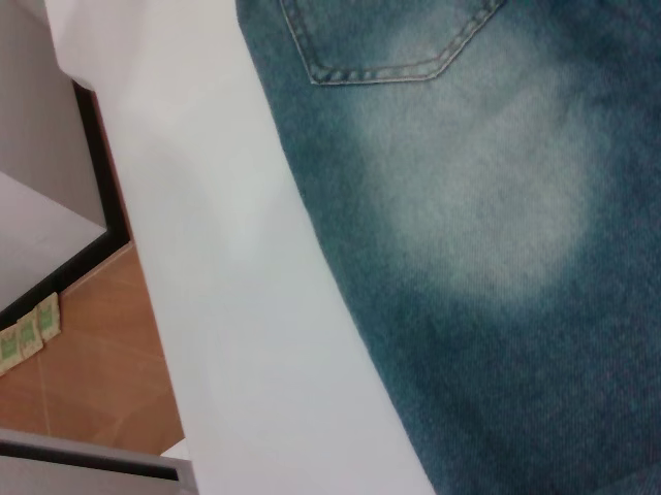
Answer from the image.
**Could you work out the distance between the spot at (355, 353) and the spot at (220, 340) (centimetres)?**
About 7.1 centimetres

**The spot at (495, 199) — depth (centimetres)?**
About 25.5 centimetres

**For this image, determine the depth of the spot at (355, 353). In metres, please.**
About 0.258 metres

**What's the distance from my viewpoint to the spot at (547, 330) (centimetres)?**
About 22.6 centimetres

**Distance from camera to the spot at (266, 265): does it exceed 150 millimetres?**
Yep

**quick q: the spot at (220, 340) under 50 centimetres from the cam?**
Yep

